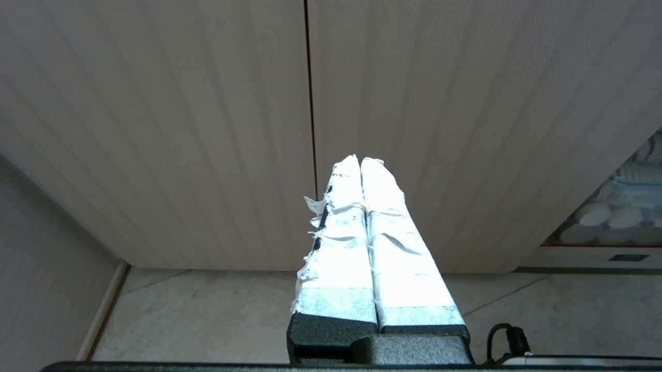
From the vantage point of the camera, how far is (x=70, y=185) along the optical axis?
50.2 centimetres

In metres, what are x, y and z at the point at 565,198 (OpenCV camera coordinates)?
(0.352, 0.009, 0.508)

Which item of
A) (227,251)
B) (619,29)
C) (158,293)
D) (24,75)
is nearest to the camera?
(619,29)

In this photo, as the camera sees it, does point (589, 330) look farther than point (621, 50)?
Yes

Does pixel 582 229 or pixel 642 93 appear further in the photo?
pixel 582 229

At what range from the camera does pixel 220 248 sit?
65.6 centimetres

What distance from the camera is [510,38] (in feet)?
1.02

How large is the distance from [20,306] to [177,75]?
19.27 inches

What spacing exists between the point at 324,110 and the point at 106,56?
0.734 feet

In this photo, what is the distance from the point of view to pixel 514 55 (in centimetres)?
32.3

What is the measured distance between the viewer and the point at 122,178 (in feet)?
1.59

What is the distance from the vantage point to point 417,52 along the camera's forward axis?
32.2 cm

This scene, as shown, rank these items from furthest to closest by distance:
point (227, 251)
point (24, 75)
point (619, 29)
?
point (227, 251)
point (24, 75)
point (619, 29)

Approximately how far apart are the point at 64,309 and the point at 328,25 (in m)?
0.69

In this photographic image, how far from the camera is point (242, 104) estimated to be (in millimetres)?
373

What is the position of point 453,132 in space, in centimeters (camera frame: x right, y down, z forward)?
(14.4, -7.2, 40.4)

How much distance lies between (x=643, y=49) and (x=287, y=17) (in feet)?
1.10

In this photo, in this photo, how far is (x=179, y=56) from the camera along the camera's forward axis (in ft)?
1.07

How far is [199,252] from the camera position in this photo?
67.0 centimetres

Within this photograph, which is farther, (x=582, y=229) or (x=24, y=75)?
(x=582, y=229)

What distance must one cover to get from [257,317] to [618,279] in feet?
2.72

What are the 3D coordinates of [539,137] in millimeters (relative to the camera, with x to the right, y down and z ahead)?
(252, -67, 411)

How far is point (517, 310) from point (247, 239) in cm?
59.7
